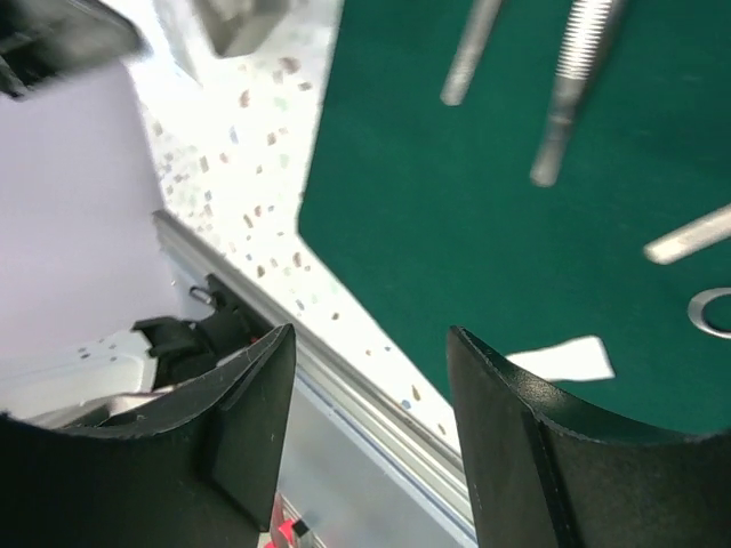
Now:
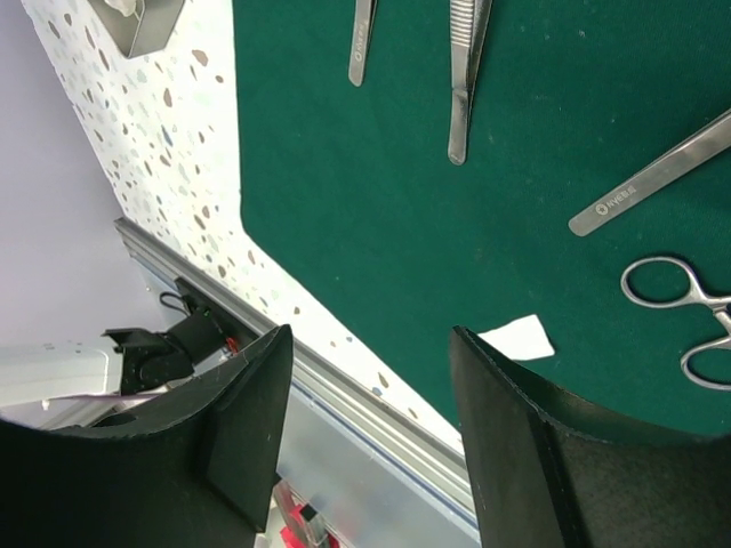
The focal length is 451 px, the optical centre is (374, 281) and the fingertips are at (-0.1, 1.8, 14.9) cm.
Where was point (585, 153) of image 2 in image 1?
[677, 187]
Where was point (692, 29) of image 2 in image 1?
out of view
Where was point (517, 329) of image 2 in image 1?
[573, 349]
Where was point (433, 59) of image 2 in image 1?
[537, 89]
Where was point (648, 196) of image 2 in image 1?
out of view
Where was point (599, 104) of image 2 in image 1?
[699, 143]
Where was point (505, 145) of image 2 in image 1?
[596, 172]
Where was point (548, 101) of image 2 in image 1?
[649, 136]
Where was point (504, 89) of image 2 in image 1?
[607, 121]
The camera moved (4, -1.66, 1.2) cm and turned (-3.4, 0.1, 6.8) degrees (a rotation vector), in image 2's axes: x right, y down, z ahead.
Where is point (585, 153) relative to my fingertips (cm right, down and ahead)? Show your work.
In image 1: (677, 187)
Lens distortion: small
Without the rotation = (677, 187) rotated by (3.4, -0.1, -6.8) degrees = (666, 123)
Shift in x = 666 − 585 = 81 px
Pixels from centre = 666 − 374 = 292 px
Depth = (focal length × move right − pixels from centre × move ahead) / shift = (451 × 4 − 292 × 1.2) / 81 = (1804 − 350.4) / 81 = 1453.6 / 81 = 17.9 cm
Right of the camera = (x − centre x) × depth / focal length = (585 − 374) × 17.9 / 451 = 8.4 cm
Down from the camera = (y − centre y) × depth / focal length = (153 − 281) × 17.9 / 451 = -5.1 cm
Offset = (right, down, depth) − fingertips = (8.4, -5.1, 17.9) − (-0.1, 1.8, 14.9) = (8.5, -6.9, 3.0) cm
Between the fingers? no
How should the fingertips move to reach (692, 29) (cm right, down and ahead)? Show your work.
In image 1: out of view, so can't triangulate
Estimated depth ≈ 13.5 cm
Right of the camera ≈ 9.7 cm
Down from the camera ≈ -7.7 cm
Offset = (right, down, depth) − fingertips = (9.7, -7.7, 13.5) − (-0.1, 1.8, 14.9) = (9.8, -9.5, -1.4) cm
Between the fingers? no
